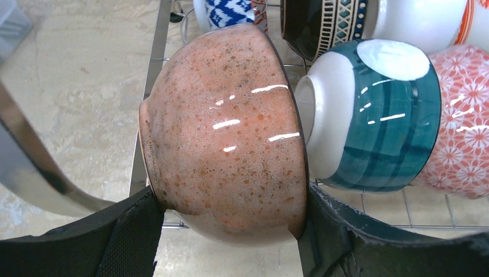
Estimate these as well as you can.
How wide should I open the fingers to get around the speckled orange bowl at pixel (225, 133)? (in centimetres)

about 6.6 centimetres

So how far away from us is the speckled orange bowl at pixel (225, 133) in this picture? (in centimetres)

about 9.2 centimetres

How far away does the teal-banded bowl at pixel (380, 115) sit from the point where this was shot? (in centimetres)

about 13.6 centimetres

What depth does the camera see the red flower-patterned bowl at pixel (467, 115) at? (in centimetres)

about 14.5 centimetres

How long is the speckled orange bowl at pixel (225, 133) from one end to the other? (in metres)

about 0.094 metres

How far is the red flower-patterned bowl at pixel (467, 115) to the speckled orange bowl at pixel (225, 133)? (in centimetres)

about 14.9 centimetres

